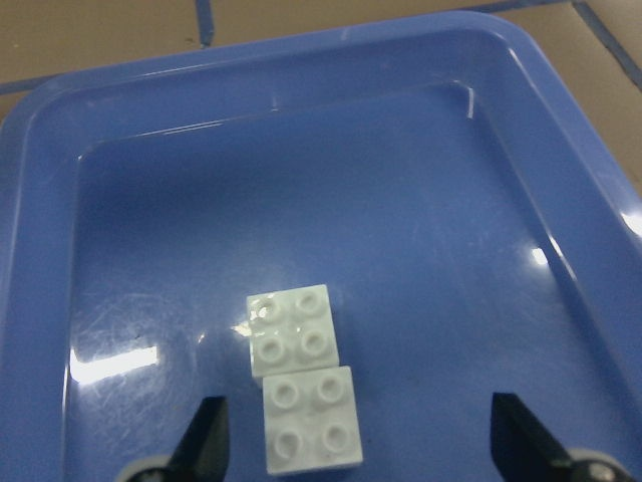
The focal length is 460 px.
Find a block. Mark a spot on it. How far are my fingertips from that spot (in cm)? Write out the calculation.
Where the fingertips would meet: at (358, 412), depth ≈ 16.0 cm
Block: at (308, 406), depth ≈ 16.1 cm
Ahead = object depth - fingertip depth = 16.1 - 16.0 = 0.1 cm
Right of the fingertips ≈ -1.7 cm
Down from the fingertips ≈ -0.2 cm
Straight-line distance = √(ahead² + right² + down²) = √(0.1² + (-1.7)² + (-0.2)²) = 1.7 cm
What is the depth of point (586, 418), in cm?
17.6
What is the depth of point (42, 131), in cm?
22.4
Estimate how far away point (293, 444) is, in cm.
15.5
